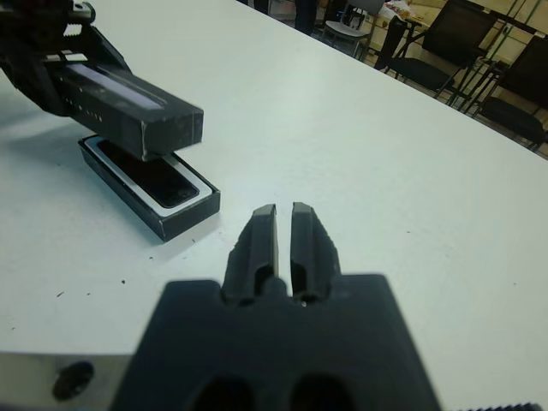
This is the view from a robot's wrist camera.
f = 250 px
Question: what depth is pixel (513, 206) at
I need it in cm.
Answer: Approximately 30.4 centimeters

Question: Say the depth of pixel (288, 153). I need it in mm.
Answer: Approximately 274 millimeters

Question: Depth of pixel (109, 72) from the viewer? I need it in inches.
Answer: Approximately 7.5 inches

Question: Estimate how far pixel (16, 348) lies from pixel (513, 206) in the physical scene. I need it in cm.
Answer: Approximately 45.5 centimeters

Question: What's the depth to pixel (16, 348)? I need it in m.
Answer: Approximately 0.116 meters

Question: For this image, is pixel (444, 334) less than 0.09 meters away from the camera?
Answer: No

